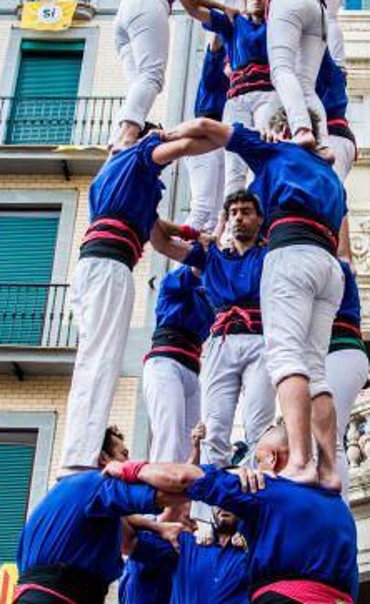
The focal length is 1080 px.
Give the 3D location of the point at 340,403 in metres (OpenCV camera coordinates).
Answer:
(1.08, 0.70, 7.48)

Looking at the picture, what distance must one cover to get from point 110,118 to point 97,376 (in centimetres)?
1215

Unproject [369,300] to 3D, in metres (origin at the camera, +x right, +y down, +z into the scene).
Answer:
(3.01, -0.03, 17.51)

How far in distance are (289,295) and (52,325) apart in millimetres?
10528

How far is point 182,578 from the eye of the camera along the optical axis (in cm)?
561

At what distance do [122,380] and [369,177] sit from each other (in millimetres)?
5846

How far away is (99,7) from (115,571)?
15551 millimetres

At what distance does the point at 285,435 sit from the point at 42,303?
11262 millimetres

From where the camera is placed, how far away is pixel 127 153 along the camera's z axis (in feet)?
21.0

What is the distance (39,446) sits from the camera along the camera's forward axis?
51.6 ft

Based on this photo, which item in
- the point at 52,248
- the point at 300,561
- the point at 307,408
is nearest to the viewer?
the point at 300,561

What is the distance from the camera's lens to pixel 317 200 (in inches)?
239

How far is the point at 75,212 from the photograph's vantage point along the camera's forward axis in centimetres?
1742

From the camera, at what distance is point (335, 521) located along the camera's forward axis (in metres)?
4.84

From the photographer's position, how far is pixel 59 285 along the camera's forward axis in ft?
52.8

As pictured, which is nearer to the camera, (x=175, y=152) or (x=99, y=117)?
(x=175, y=152)

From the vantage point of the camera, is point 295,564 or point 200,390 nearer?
point 295,564

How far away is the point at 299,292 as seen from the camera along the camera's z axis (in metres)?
5.90

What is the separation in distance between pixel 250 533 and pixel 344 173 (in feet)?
14.6

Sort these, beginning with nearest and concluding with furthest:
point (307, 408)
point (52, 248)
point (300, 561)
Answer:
point (300, 561) < point (307, 408) < point (52, 248)

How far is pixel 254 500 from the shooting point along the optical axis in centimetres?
475

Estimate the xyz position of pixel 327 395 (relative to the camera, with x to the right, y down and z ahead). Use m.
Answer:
(0.79, 0.52, 5.97)
